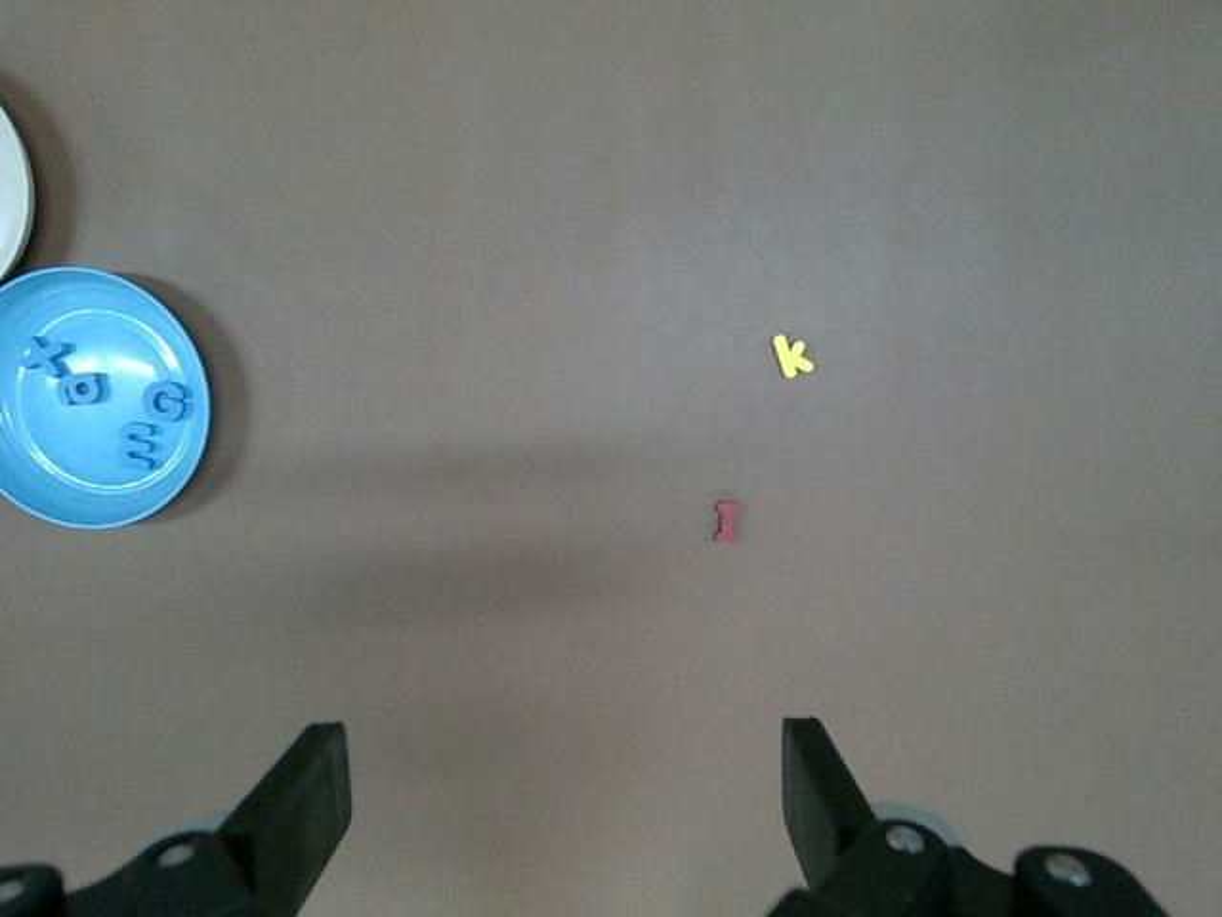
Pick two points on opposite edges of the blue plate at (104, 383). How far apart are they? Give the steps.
Real size ≈ 19.2 cm
Edges: (105, 274), (105, 526)
Apparent size = 526 − 274 = 252 px
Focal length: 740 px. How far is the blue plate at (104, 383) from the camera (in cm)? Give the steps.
Distance = focal length × real size ÷ apparent size = 740 × 19.2 ÷ 252 = 56.4 cm
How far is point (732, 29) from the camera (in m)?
0.53
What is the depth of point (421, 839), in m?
0.62
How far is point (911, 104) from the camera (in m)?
0.53
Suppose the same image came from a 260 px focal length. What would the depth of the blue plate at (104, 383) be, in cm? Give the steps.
Distance = focal length × real size ÷ apparent size = 260 × 19.2 ÷ 252 = 19.8 cm
